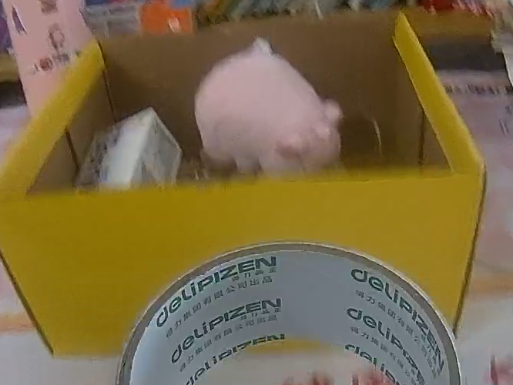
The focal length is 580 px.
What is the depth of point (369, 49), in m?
0.407
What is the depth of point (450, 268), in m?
0.279
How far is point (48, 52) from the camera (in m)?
0.496
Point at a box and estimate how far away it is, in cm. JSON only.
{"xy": [86, 259], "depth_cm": 27.4}
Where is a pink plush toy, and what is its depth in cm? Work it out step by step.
Pixel: (262, 117)
Opposite edges: (231, 163), (304, 80)
Size in pixels = √((304 - 231)² + (163 - 80)²) = 111 px
Real size ≈ 7.5 cm
Depth = focal length · real size / size in pixels = 580 · 7.5 / 111 = 39.2 cm
